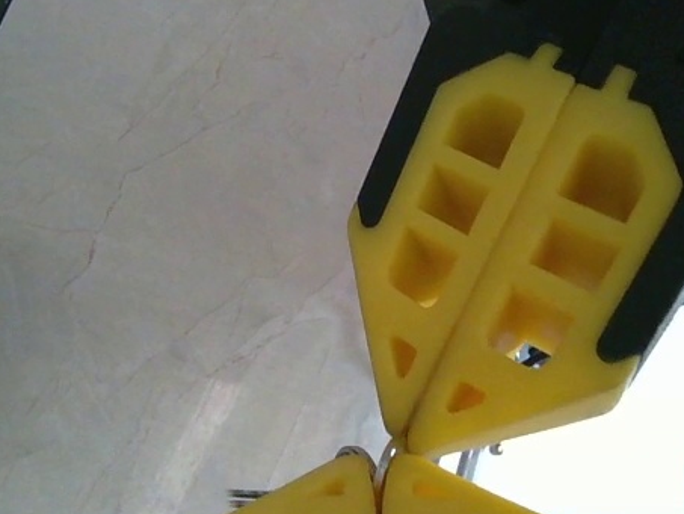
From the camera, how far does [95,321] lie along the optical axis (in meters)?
0.277

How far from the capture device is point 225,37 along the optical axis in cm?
36.9

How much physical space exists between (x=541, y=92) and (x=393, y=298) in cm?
3.8

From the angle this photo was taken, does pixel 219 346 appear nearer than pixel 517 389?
No

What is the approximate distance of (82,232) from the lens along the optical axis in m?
0.282

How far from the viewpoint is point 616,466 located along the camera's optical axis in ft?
1.960

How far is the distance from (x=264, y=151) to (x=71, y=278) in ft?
0.469

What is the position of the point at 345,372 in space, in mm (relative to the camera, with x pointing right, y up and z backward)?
(2, -73, -373)

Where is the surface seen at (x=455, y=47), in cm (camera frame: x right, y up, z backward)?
(1.8, 3.3, -9.3)

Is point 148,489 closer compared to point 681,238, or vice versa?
point 681,238

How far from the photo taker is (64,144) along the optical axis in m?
0.286

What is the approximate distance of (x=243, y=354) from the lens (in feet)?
1.070

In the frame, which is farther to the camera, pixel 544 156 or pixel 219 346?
pixel 219 346

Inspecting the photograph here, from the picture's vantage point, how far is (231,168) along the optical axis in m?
0.350

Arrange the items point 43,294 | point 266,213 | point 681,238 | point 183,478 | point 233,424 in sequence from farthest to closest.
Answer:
1. point 266,213
2. point 233,424
3. point 183,478
4. point 43,294
5. point 681,238

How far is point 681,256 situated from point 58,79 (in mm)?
294

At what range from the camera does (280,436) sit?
329mm

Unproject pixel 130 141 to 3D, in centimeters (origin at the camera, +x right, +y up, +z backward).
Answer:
(-10.8, 5.9, -30.9)

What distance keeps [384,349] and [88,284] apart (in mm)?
220

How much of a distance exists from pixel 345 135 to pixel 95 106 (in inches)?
6.92

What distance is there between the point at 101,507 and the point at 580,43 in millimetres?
263

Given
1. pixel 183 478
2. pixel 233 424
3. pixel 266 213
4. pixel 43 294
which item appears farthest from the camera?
pixel 266 213

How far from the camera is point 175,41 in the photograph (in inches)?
13.52
